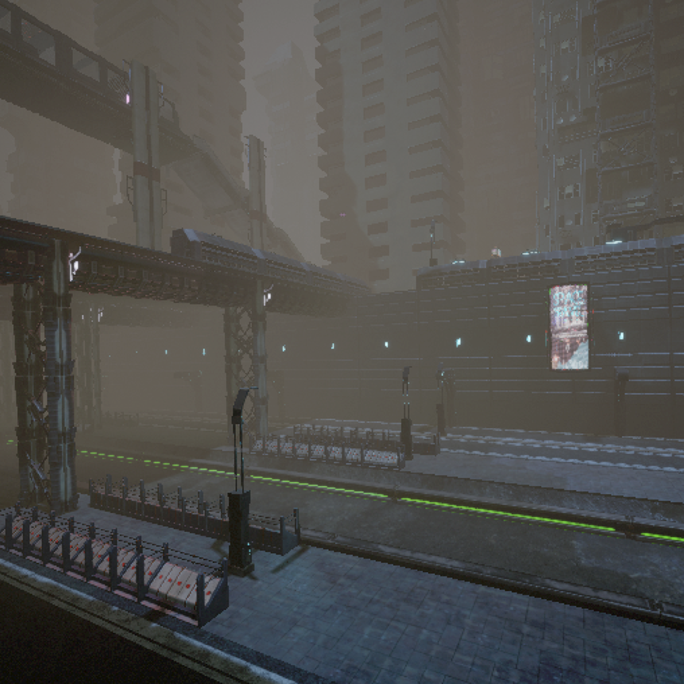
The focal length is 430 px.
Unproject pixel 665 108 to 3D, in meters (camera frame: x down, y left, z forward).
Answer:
(-22.49, -31.28, 42.70)

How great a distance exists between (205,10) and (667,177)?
207 ft

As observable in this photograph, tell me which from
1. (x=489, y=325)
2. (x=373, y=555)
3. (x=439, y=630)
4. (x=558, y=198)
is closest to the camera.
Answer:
(x=439, y=630)

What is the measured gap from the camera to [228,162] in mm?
64735

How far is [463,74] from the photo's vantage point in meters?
80.3

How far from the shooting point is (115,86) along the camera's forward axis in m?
38.6

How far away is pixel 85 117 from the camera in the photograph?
3504 cm

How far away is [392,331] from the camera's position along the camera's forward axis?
39.7m

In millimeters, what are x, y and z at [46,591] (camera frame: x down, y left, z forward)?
(7292, 8610, 12237)

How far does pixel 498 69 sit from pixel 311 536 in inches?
3536

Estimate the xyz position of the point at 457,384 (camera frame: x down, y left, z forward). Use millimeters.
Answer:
(3679, -9835, 36846)

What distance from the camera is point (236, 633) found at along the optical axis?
10.2 metres

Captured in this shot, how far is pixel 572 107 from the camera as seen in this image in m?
45.8

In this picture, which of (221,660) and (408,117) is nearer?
(221,660)

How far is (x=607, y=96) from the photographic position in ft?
141

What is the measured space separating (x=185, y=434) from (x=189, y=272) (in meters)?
17.8

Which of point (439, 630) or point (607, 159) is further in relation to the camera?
point (607, 159)

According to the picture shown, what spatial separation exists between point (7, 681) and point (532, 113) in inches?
3592

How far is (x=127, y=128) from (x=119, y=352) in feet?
107

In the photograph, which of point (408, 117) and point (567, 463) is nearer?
point (567, 463)

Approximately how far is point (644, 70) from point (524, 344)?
1142 inches

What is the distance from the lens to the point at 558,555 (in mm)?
15889

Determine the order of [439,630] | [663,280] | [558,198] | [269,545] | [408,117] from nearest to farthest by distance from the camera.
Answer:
[439,630], [269,545], [663,280], [558,198], [408,117]
